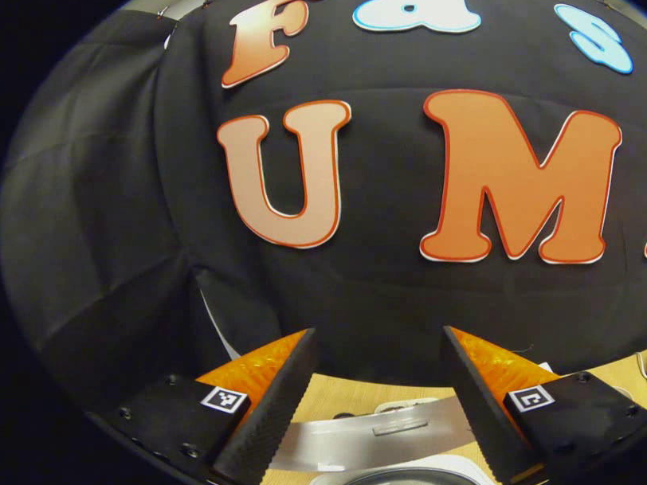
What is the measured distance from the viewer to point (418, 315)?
0.446 m

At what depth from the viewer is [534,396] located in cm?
4.9

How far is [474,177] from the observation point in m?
0.308

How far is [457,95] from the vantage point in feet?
0.886

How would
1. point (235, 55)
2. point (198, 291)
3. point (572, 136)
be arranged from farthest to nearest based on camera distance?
point (198, 291)
point (235, 55)
point (572, 136)

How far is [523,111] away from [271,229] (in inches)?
20.44

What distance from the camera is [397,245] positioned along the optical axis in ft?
1.339

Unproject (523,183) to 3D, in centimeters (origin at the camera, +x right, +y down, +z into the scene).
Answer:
(28.9, -9.8, 27.9)

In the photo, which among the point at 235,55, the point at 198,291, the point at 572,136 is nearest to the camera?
the point at 572,136

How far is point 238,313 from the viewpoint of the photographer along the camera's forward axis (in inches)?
28.95

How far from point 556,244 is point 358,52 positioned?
0.494m

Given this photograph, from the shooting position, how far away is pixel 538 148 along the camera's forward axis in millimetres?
249

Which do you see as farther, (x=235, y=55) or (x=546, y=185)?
(x=235, y=55)

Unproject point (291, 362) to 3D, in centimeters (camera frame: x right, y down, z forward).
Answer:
(-1.9, 6.8, 11.6)

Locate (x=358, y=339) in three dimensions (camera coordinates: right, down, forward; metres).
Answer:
(0.072, 0.252, 0.539)

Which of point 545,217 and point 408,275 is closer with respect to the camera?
point 545,217

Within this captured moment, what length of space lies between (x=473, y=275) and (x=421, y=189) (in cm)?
19.0

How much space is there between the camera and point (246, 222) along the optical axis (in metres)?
0.554

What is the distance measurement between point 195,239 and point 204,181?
18.0 centimetres

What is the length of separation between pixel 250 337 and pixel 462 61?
0.941 metres

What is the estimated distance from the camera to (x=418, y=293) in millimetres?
427

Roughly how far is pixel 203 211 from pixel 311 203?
0.335m
